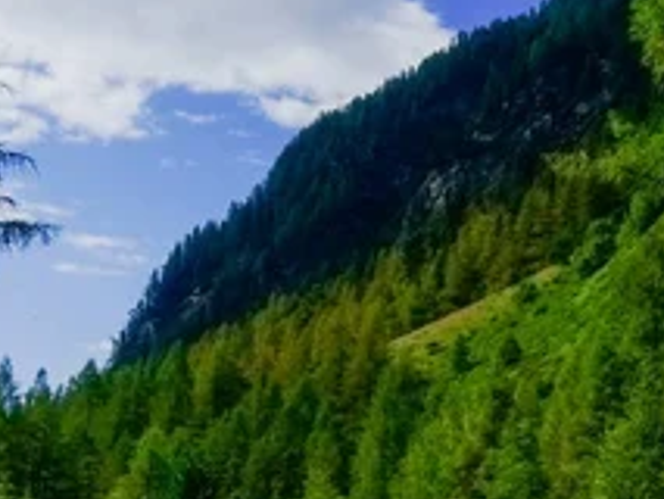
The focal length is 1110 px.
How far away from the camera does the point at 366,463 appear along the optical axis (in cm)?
7142

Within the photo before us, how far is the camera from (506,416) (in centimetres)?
7111

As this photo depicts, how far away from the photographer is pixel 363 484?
6972cm

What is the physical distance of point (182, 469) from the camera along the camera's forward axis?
54.1m

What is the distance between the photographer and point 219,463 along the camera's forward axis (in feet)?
222

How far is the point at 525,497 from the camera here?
175 feet

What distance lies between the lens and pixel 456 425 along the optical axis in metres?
70.3

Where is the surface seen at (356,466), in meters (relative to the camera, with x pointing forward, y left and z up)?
(72.48, -1.66, -14.19)

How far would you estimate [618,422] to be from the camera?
171ft

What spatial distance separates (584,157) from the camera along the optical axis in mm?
20725
